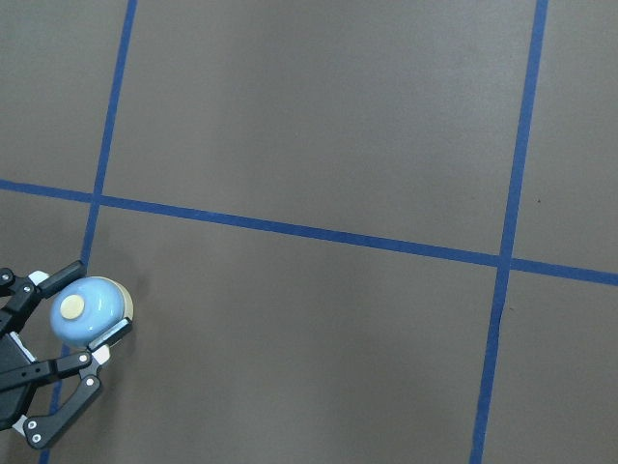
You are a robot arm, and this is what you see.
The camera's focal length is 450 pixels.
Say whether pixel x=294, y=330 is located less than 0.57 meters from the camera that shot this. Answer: Yes
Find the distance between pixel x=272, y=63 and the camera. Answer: 0.434 meters
